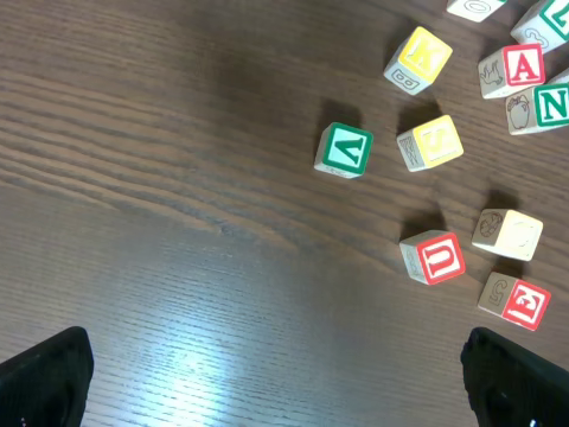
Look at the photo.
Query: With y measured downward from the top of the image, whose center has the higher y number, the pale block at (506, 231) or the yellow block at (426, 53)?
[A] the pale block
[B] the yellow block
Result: [A]
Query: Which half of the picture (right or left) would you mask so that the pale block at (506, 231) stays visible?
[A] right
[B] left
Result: [B]
